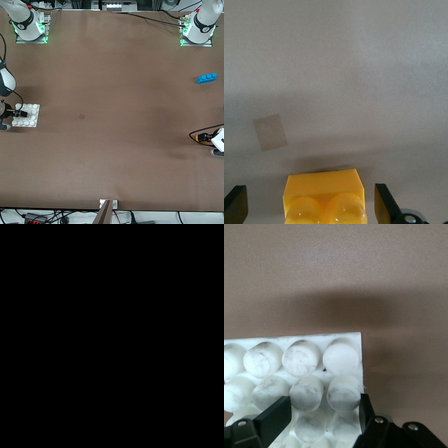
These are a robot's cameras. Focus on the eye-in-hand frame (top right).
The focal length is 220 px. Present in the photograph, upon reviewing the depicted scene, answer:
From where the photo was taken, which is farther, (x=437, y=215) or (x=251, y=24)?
(x=437, y=215)

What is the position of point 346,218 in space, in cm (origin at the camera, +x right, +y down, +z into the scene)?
(0.7, 7.1, 14.6)

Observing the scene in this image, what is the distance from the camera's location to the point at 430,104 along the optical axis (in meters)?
0.198

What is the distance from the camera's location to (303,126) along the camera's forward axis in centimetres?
18.9

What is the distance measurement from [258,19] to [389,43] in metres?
0.113

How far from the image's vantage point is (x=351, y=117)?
0.192 metres

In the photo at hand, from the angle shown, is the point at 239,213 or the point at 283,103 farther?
the point at 283,103

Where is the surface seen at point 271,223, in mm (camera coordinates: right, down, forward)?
(-60, 103, 198)

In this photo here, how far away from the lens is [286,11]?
17.5cm

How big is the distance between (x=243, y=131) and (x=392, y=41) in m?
0.151

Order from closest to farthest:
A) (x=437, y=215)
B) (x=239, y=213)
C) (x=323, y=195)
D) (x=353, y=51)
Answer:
(x=239, y=213)
(x=323, y=195)
(x=353, y=51)
(x=437, y=215)

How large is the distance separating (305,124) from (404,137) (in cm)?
9.0

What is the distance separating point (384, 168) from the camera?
0.662ft

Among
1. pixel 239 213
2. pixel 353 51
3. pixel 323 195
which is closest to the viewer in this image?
pixel 239 213

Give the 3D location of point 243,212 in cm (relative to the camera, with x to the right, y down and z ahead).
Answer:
(-6.2, 6.7, 14.3)

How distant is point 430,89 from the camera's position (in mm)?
196

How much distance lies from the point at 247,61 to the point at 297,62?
42 millimetres

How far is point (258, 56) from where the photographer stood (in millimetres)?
177

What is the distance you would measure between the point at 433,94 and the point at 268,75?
147 mm

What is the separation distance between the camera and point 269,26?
0.175m

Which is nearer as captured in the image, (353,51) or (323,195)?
(323,195)

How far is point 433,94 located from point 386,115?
4.6 centimetres

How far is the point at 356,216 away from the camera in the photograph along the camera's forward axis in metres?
0.147
